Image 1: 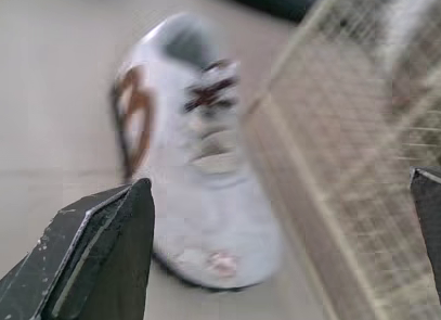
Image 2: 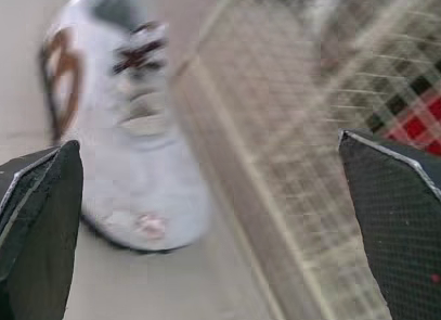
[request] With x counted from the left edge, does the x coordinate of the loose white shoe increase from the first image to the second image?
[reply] No.
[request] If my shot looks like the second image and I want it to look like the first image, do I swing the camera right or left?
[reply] Left.
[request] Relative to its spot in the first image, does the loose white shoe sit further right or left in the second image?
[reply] Left.
